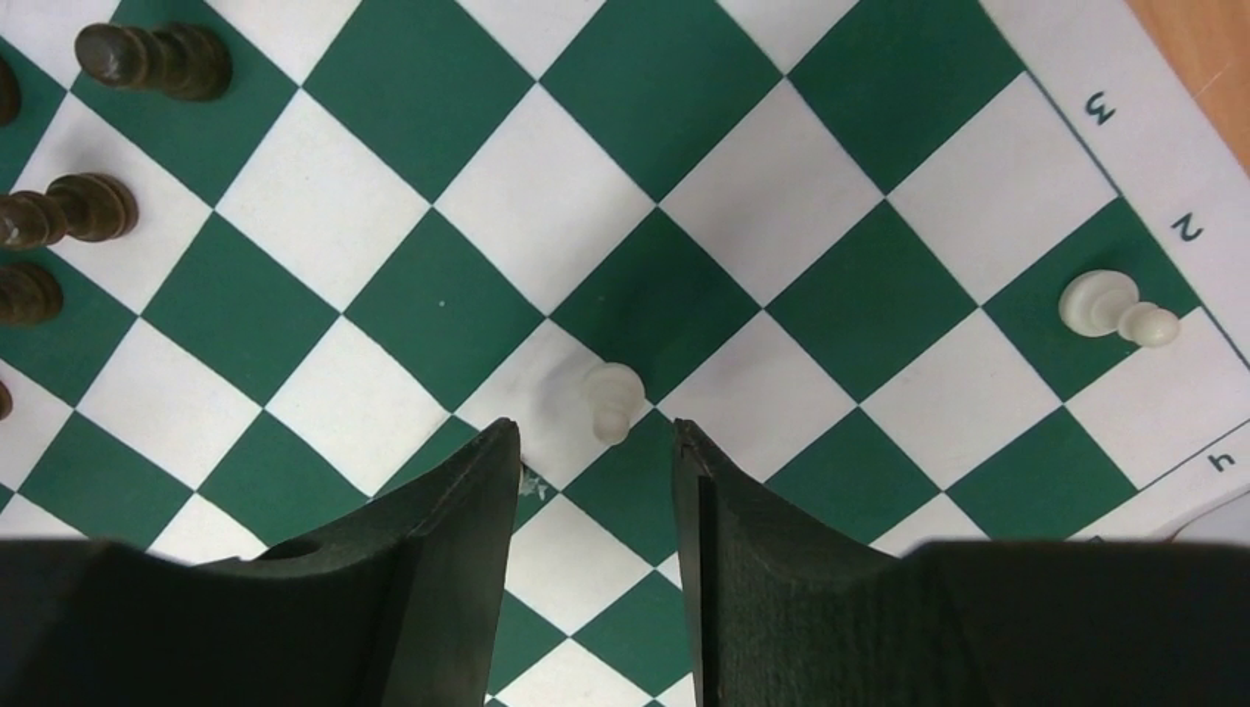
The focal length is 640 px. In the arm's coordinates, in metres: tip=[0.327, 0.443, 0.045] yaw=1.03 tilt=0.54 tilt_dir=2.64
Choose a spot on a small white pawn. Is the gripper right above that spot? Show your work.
Small white pawn: pixel (1104, 308)
Spot straight below the gripper: (597, 410)
Error right in the picture ≈ 0.117 m
Error up in the picture ≈ 0.030 m
Picture right, in the arm's axes = (cos(yaw), sin(yaw)) = (cos(1.03), sin(1.03)) = (0.515, 0.857)
Picture up, in the arm's axes = (-sin(yaw), cos(yaw)) = (-0.857, 0.515)
Move = error right × picture right + error up × picture up = 0.117 × (0.515, 0.857) + 0.030 × (-0.857, 0.515) = (0.035, 0.116) m
Goal = tip + move = (0.327, 0.443) + (0.035, 0.116) = (0.362, 0.559) m
Distance to move = √(0.035² + 0.116²) = 0.121 m
Lined up (within 0.02 m)? 0.121 ≥ 0.02, so no
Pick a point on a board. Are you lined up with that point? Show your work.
Board: pixel (774, 199)
Spot straight below the gripper: (597, 410)
Error right in the picture ≈ 0.041 m
Error up in the picture ≈ 0.052 m
Picture right, in the arm's axes = (cos(yaw), sin(yaw)) = (cos(1.03), sin(1.03)) = (0.515, 0.857)
Picture up, in the arm's axes = (-sin(yaw), cos(yaw)) = (-0.857, 0.515)
Move = error right × picture right + error up × picture up = 0.041 × (0.515, 0.857) + 0.052 × (-0.857, 0.515) = (-0.023, 0.062) m
Goal = tip + move = (0.327, 0.443) + (-0.023, 0.062) = (0.304, 0.505) m
Distance to move = √((-0.023)² + 0.062²) = 0.066 m
Lined up (within 0.02 m)? 0.066 ≥ 0.02, so no
